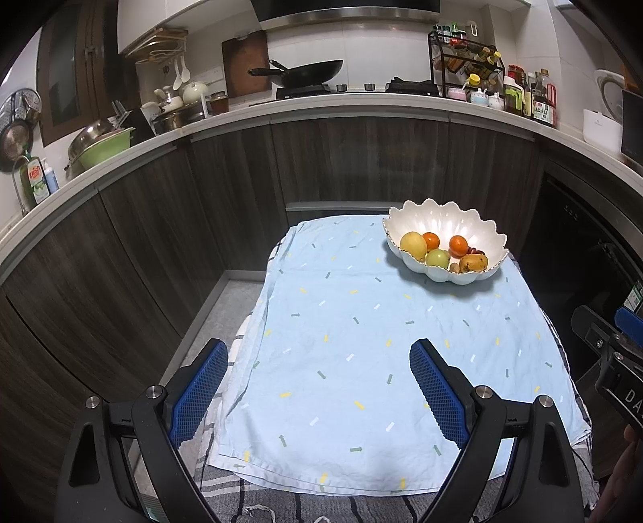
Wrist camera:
[INFO] the surface at [279, 123] depth value (millimetres): 706
[INFO] the surface at [151, 291] depth from viewpoint (millimetres): 713
[INFO] the surface at [206, 246] distance from lens (millimetres): 1037
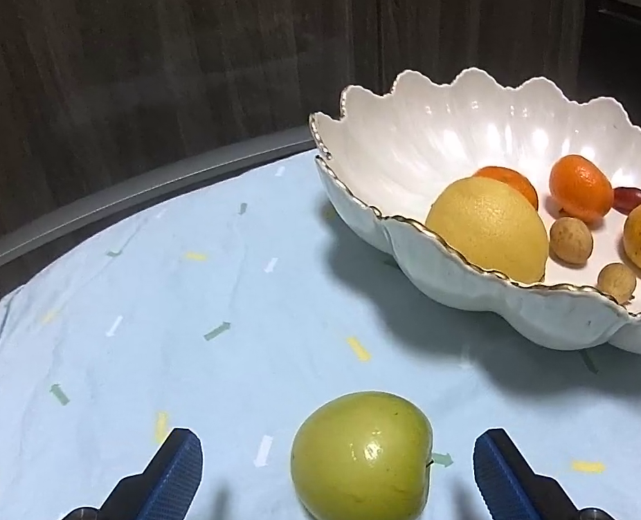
[INFO] the surface at [442, 407] depth value (millimetres): 164
[INFO] the surface at [345, 398] depth from viewpoint (millimetres): 128
[INFO] the surface at [154, 200] distance from lens (millimetres): 516
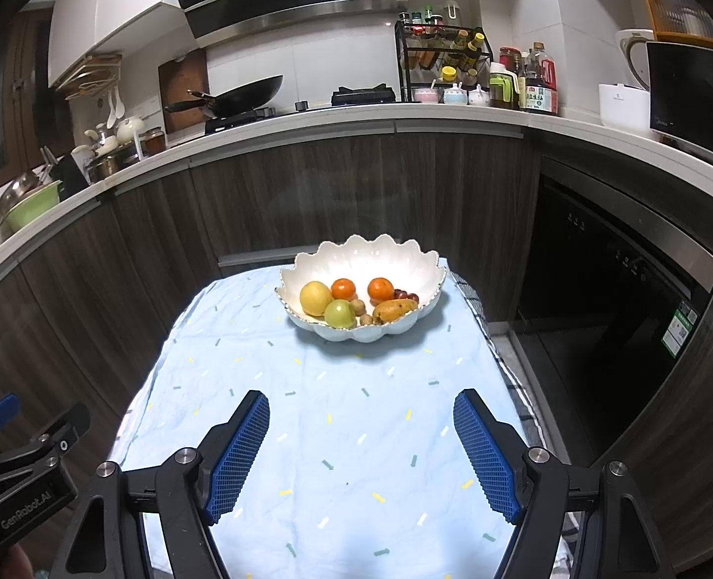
[INFO] the surface at [153, 364] depth value (millimetres): 1009
[INFO] the surface at [407, 563] depth from viewpoint (millimetres): 191
[INFO] the surface at [463, 508] distance from lens (millimetres): 231
